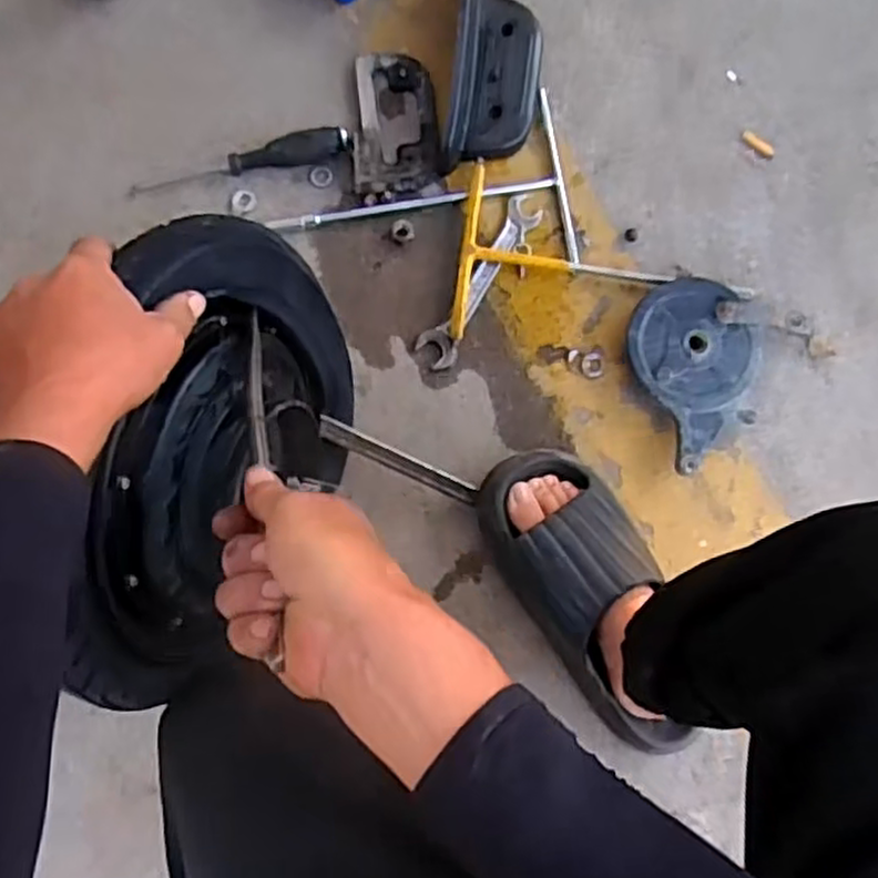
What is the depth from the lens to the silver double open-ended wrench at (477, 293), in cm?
77.5
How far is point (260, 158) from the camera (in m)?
0.763
